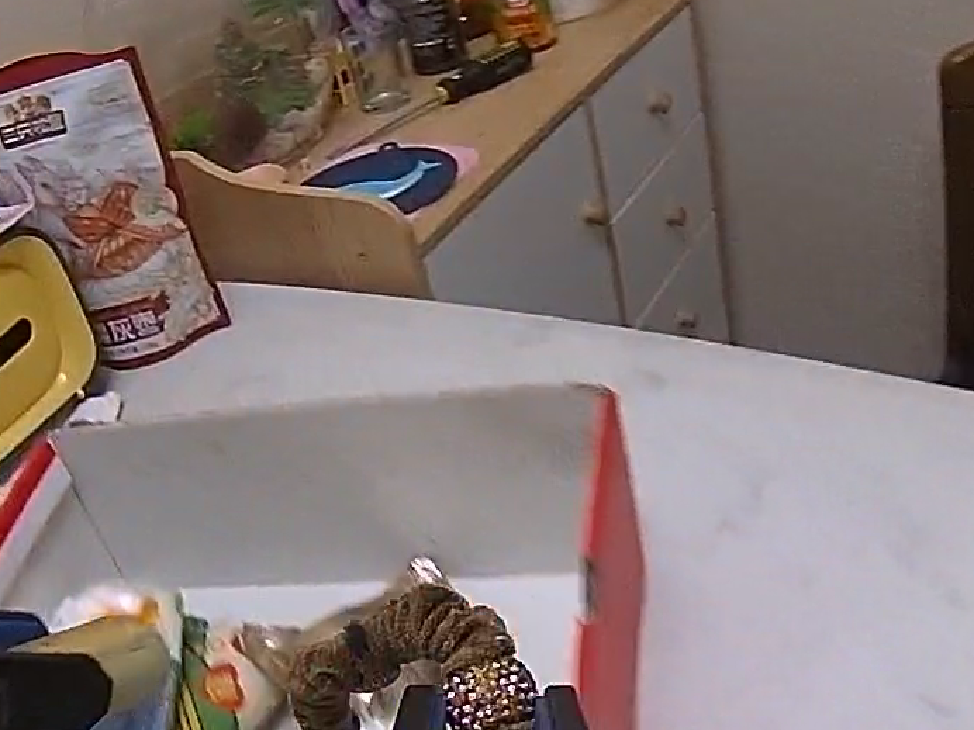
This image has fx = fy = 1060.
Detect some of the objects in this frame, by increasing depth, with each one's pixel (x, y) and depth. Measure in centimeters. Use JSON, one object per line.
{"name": "white wooden cabinet", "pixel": [538, 242], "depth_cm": 89.7}
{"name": "glass jar", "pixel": [380, 62], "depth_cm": 100.8}

